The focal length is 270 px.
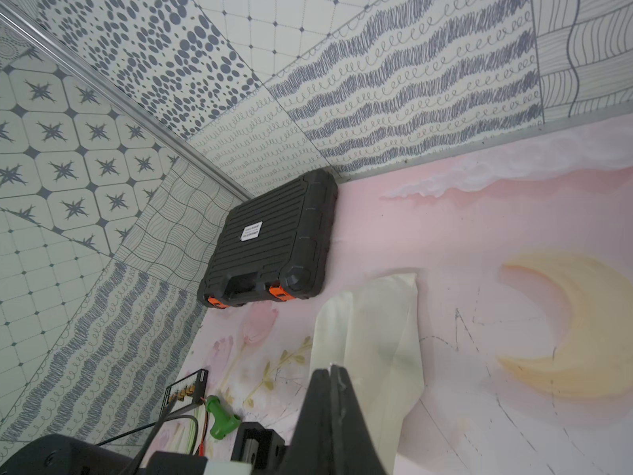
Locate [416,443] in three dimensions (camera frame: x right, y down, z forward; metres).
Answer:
(0.120, 0.229, 0.317)

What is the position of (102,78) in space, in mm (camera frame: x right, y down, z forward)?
(-519, -361, 659)

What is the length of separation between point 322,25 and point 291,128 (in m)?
0.228

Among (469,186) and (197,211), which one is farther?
(197,211)

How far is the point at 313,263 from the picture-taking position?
50.9 cm

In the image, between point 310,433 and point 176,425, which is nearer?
point 310,433

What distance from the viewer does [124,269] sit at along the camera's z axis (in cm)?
69.2

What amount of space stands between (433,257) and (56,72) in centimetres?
88.9

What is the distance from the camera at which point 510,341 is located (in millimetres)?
303

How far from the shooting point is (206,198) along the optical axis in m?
0.859

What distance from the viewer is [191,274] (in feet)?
2.664

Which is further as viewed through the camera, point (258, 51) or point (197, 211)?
point (197, 211)

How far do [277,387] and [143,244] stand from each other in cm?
51.3

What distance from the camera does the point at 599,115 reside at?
0.363 metres

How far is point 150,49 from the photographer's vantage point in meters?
0.544

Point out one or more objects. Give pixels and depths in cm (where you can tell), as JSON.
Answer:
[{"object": "soil bag", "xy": [370, 329]}, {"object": "mat", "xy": [525, 230], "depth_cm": 34.5}, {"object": "black case", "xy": [275, 242], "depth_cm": 57.5}]

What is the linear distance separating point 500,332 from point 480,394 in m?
0.071

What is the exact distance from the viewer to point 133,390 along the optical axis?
27.26 inches
